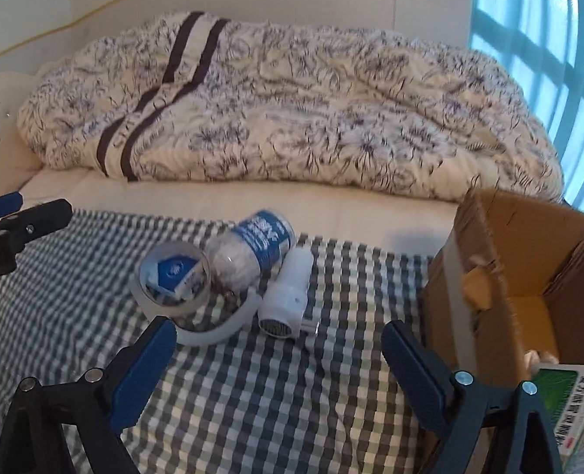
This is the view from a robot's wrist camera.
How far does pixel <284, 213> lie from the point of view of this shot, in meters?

0.382 meters from the camera.

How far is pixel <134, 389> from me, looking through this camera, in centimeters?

6.4 centimeters, roughly.

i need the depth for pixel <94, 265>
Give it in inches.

12.2 inches or so.

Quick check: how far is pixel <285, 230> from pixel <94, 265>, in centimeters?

It comes to 28.0 centimeters.

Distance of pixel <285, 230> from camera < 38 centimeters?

Yes.

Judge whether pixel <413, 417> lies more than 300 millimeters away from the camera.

No.

